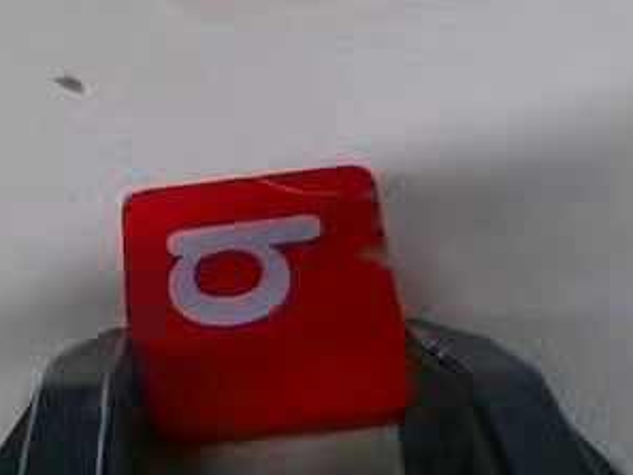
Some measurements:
How much is the distance from the surface at [623, 297] to the surface at [88, 86]? (in inches)
=> approx. 3.0 inches
What is the Euclidean distance between the surface at [226, 190] and the surface at [35, 79]? (in inches)
=> approx. 1.4 inches
Compute the norm of the vector from the surface at [401, 271] to the surface at [192, 465]. (in inches)
=> approx. 1.4 inches
How far away from the viewer does the surface at [226, 190] sit? (in inches)
=> approx. 4.1 inches
Taking 7.9 inches as the threshold, is the surface at [623, 297] beyond it from the camera? Yes or no?
=> no
